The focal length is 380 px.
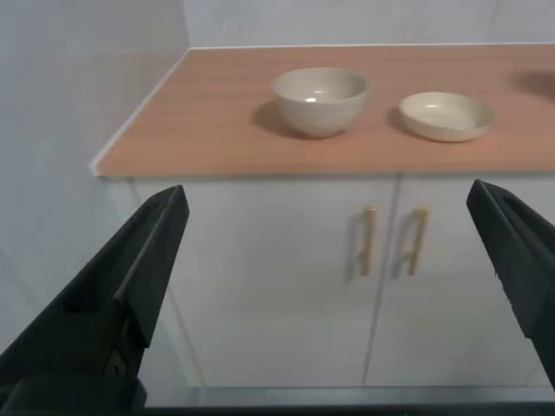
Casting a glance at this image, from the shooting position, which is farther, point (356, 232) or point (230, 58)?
point (230, 58)

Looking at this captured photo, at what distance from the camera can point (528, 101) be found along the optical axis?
60.7 cm

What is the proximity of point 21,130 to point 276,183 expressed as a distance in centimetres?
27.5

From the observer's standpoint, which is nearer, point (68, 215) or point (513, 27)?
point (68, 215)

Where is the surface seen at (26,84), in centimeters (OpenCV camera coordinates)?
(-23.2, -11.4, 36.3)

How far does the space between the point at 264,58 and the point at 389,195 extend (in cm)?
47.7

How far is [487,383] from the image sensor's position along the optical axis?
2.695 ft

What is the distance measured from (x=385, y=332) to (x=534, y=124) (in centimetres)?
43.9

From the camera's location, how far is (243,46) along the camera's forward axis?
91.3cm

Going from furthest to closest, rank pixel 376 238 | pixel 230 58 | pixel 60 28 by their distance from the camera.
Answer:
1. pixel 230 58
2. pixel 376 238
3. pixel 60 28

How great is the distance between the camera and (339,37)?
2.944 feet

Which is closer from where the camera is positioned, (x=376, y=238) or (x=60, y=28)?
(x=60, y=28)

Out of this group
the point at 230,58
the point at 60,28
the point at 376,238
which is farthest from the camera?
the point at 230,58

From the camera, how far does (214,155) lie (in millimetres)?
472

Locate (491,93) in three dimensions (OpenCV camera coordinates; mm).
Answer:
(379, -203, 636)

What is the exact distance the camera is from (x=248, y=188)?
503mm

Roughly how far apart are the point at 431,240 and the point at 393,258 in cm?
6.4

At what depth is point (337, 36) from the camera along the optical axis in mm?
896

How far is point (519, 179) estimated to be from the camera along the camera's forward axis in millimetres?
482

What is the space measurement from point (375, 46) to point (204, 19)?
1.328ft

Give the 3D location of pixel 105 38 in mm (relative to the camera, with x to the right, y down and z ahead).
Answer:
(-215, -213, 487)

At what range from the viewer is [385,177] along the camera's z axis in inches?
19.16

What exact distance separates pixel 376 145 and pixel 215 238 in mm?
265
